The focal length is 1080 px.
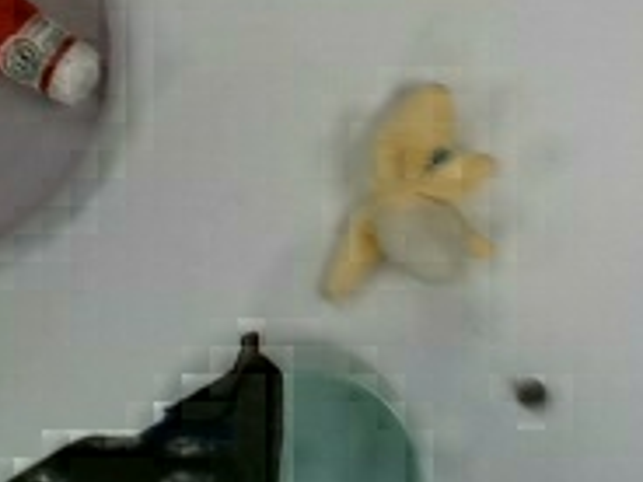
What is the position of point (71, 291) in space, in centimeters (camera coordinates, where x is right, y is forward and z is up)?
(-13.8, 59.8, -2.8)

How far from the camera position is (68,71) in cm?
54.5

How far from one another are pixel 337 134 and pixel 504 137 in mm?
95

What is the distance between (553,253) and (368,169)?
0.12 meters

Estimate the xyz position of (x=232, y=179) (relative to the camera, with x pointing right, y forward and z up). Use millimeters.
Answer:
(-50, 602, 34)

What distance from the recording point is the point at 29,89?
1.900 ft

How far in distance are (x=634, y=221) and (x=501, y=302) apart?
3.48 inches

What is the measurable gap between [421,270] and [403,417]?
82 millimetres

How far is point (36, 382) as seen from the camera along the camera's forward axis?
599 millimetres

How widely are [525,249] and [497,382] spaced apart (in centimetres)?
7.6

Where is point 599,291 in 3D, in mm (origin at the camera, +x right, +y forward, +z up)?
(157, 611, -29)

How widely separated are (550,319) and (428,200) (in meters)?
0.10

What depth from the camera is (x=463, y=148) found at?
60.4 centimetres

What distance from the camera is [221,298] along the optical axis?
603 mm

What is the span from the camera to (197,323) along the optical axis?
0.60 m

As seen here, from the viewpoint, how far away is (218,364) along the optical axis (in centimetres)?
60.0

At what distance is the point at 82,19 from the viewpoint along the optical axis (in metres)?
0.58

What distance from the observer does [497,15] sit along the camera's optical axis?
61.1 centimetres
